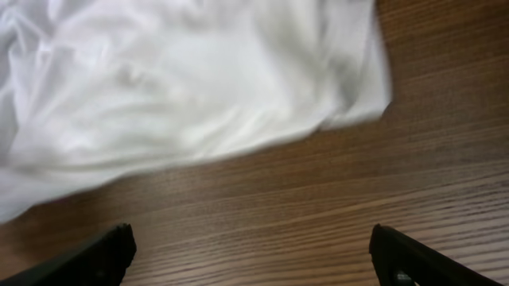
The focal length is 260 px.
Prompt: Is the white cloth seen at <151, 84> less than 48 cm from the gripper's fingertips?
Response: yes

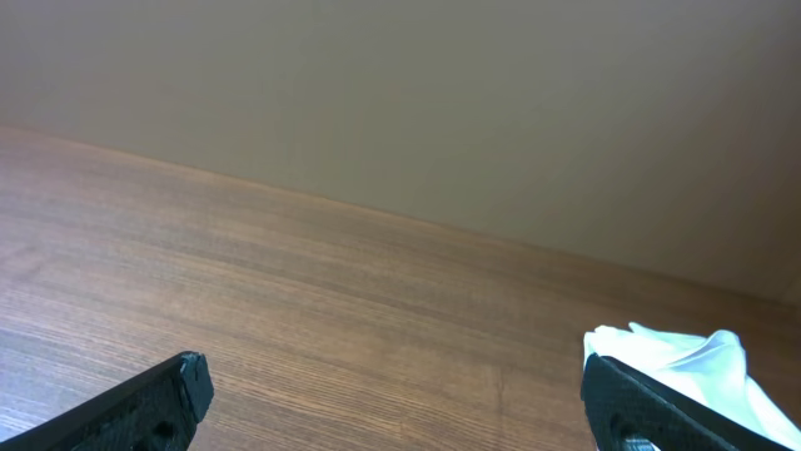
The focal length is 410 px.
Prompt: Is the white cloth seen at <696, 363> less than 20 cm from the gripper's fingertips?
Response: no

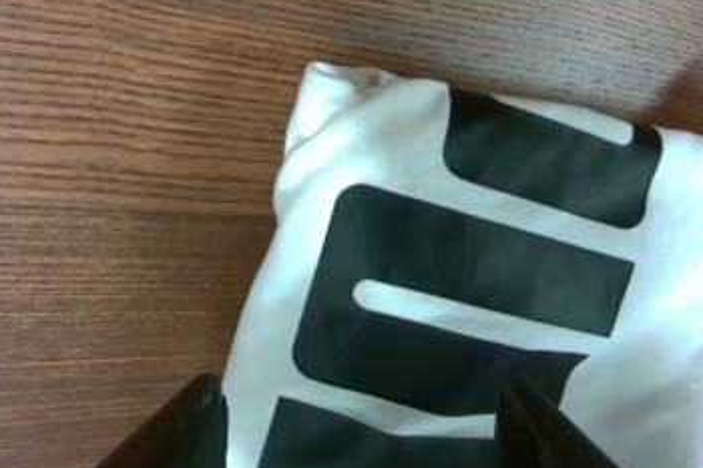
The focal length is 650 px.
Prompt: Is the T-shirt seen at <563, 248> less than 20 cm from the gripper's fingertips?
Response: yes

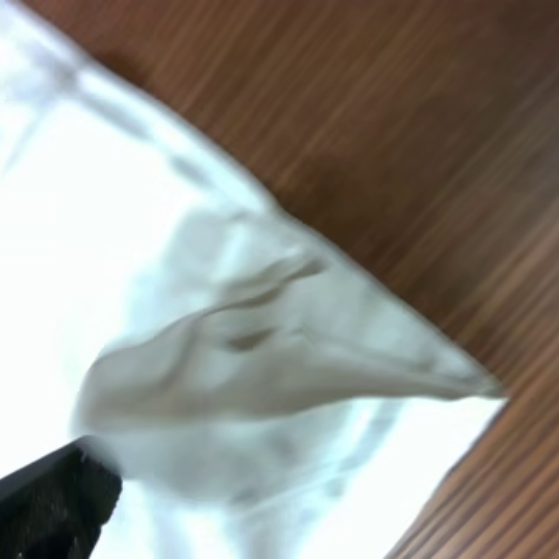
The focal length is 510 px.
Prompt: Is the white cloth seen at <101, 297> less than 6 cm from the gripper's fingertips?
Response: no

